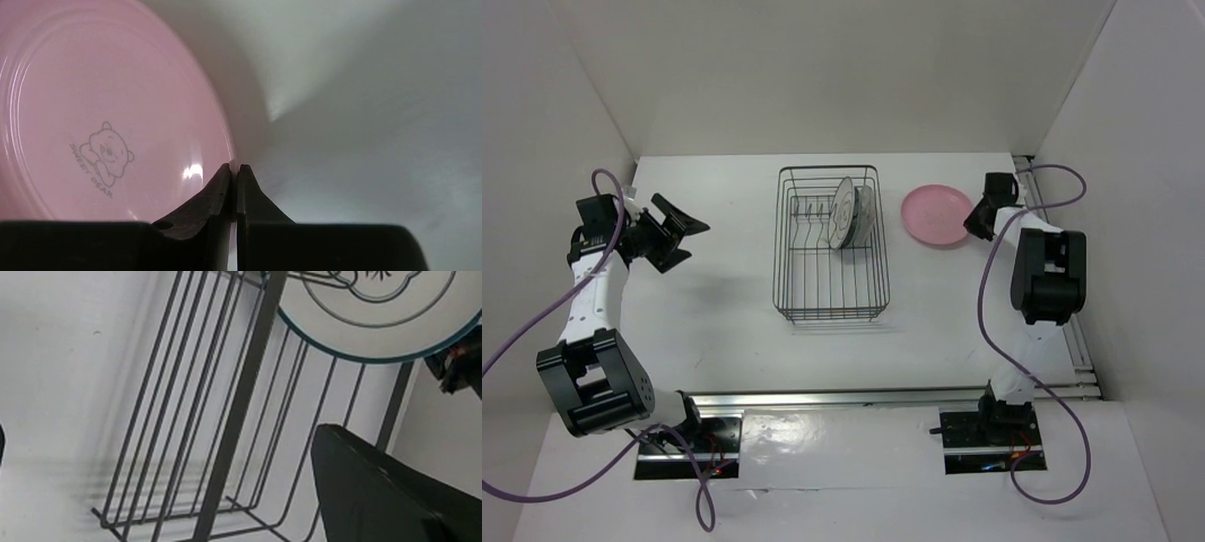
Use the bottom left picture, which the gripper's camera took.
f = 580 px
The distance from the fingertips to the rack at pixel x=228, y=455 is 169 millimeters.
